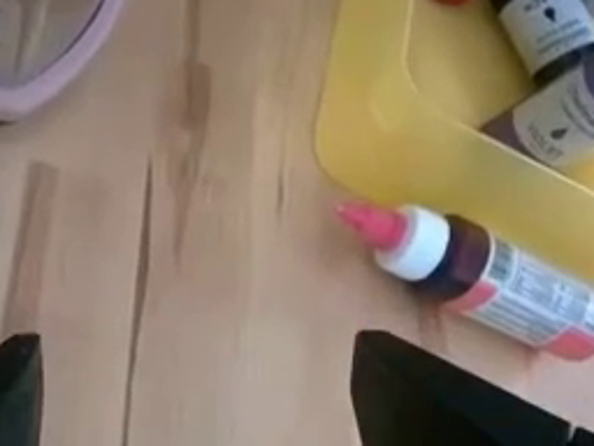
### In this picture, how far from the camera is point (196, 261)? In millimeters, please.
roughly 273 millimeters

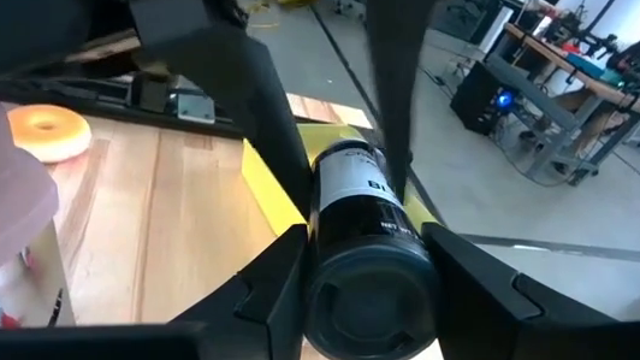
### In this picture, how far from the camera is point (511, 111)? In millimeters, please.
roughly 3447 millimeters

